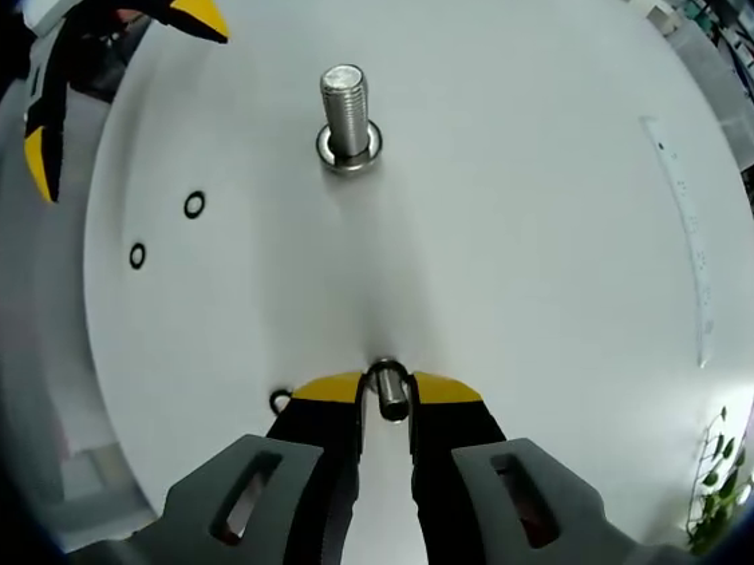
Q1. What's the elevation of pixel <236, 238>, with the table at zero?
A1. Its height is 0.0 in.

